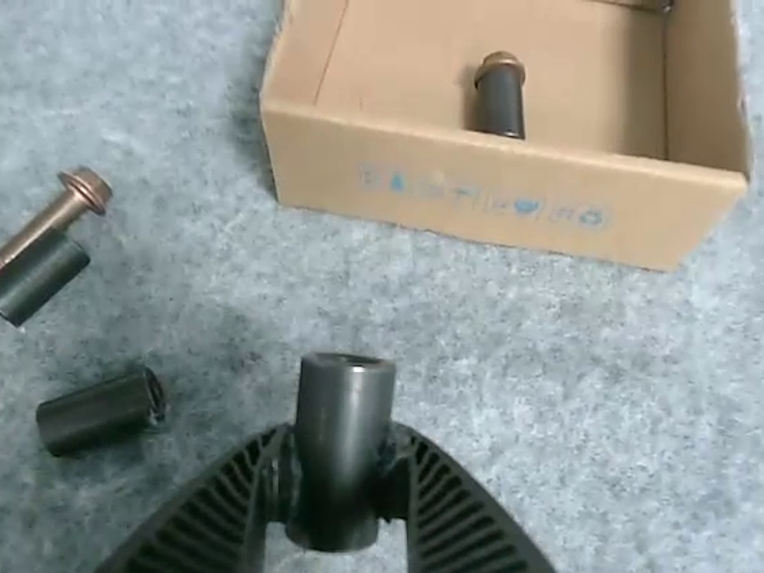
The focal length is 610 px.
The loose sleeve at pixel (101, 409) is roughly 1.8 cm across.
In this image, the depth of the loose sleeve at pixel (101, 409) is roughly 18.4 cm.
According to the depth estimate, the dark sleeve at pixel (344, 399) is 11.4 cm from the camera.
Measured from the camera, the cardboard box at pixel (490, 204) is 20.8 cm away.
